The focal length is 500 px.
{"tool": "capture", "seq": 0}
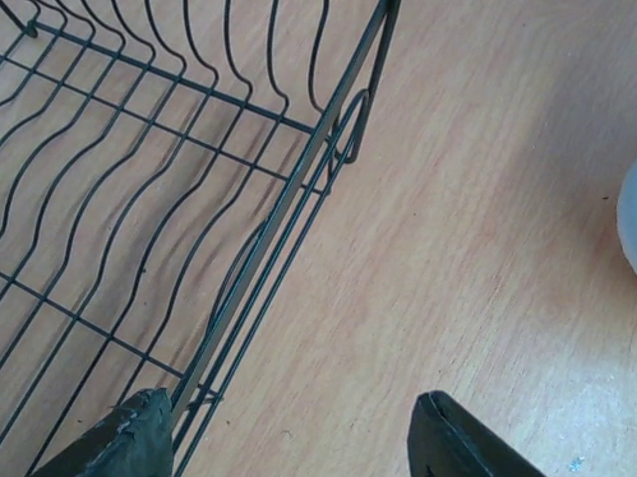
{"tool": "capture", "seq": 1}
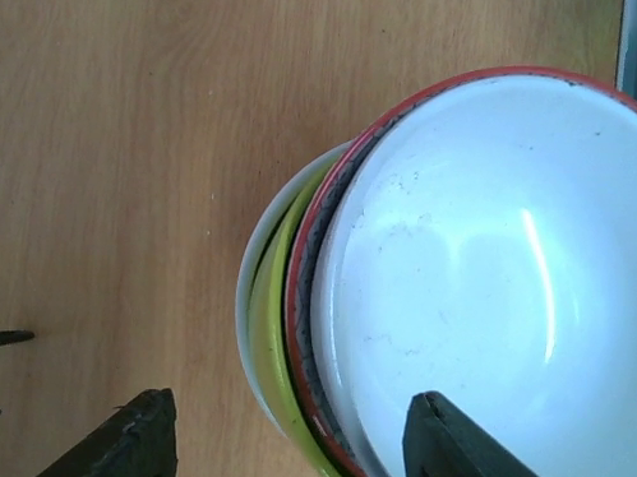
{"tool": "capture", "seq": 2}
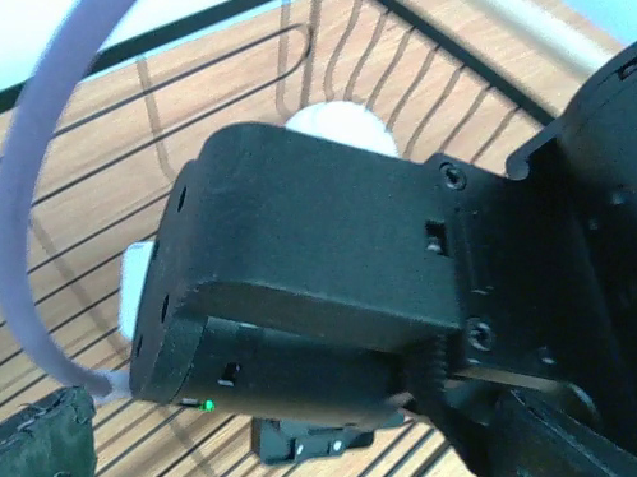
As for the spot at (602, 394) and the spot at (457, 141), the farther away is the spot at (457, 141).
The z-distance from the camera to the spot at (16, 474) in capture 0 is 283 mm.
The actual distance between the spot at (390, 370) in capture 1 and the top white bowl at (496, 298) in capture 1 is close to 38 mm.
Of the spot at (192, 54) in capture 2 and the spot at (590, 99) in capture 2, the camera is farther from the spot at (192, 54) in capture 2.
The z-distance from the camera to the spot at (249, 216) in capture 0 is 327 mm.
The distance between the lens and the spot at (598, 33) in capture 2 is 692 mm.
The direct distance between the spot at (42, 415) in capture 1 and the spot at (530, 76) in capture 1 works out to 294 mm.
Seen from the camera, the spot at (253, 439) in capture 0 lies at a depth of 287 mm.
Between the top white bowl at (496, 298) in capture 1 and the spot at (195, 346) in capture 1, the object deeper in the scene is the spot at (195, 346) in capture 1.
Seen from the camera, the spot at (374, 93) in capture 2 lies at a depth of 558 mm.
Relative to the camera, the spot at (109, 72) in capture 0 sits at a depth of 366 mm.
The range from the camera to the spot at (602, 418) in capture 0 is 285 mm.
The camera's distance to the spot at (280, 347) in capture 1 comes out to 117 mm.
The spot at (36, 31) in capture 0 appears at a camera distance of 377 mm.
